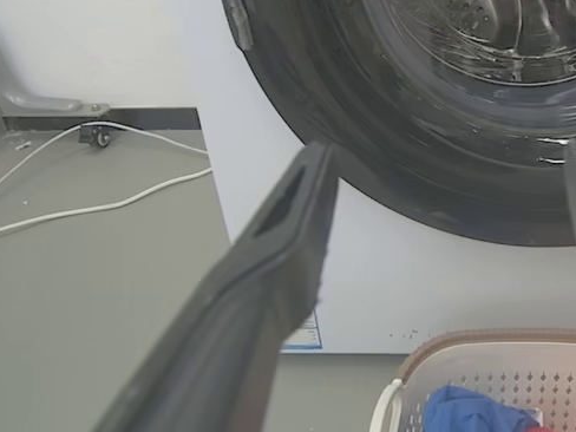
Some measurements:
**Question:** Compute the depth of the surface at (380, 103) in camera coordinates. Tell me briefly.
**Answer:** Roughly 47.6 cm.

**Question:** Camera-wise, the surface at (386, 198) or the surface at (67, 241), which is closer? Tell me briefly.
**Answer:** Looks like the surface at (386, 198).

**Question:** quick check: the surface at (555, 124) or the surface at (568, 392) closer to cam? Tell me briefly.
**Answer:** The surface at (555, 124) is the nearer one.

